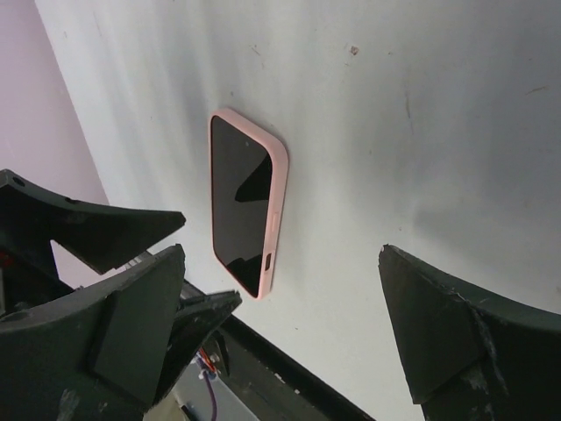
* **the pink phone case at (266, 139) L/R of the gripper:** left
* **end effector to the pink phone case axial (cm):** 8.8
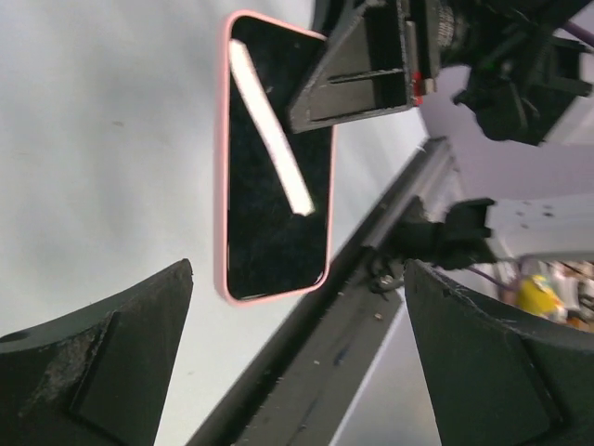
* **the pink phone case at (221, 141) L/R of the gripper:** left
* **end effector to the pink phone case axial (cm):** 6.4
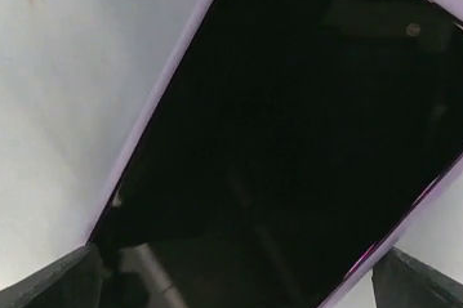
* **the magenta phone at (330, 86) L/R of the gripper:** right
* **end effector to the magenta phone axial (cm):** 2.0
